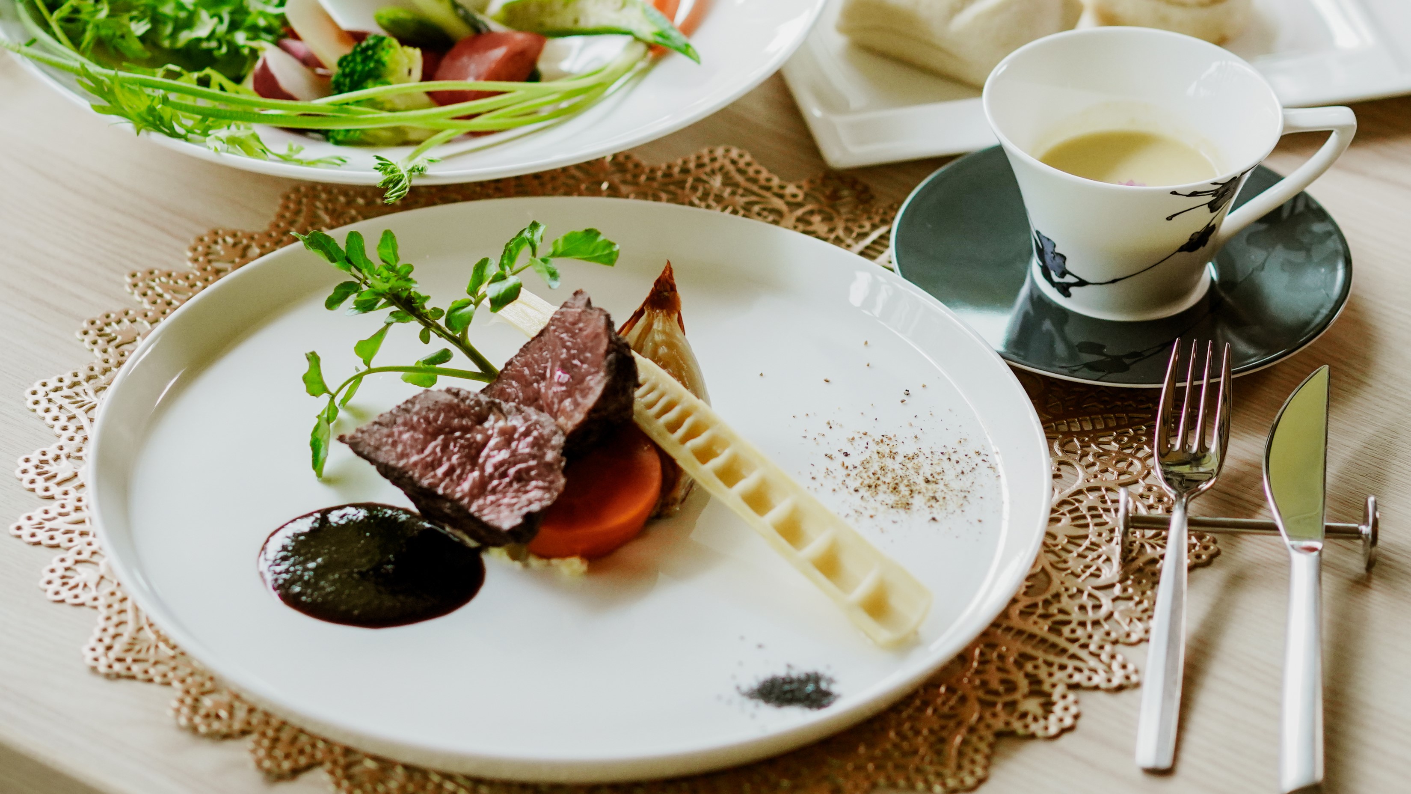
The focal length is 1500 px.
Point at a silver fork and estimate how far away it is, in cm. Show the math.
Pixel: (1183, 483)
Edges: (1153, 767), (1208, 343)
Apparent span = √((1208 - 1153)² + (767 - 343)²) = 428 px
True span ≈ 12.0 cm
Depth = focal length · true span / apparent span = 1500 · 12.0 / 428 = 42.1 cm
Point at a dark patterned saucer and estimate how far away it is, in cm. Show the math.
Pixel: (1078, 346)
Edges: (892, 257), (1341, 304)
Apparent span = √((1341 - 892)² + (304 - 257)²) = 451 px
True span ≈ 15.7 cm
Depth = focal length · true span / apparent span = 1500 · 15.7 / 451 = 52.2 cm
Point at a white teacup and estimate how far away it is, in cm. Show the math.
Pixel: (1142, 219)
Edges: (1021, 185), (1356, 120)
Apparent span = √((1356 - 1021)² + (185 - 120)²) = 341 px
True span ≈ 11.7 cm
Depth = focal length · true span / apparent span = 1500 · 11.7 / 341 = 51.5 cm
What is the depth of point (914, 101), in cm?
64.3
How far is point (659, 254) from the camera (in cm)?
53.5
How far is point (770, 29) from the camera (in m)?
0.599
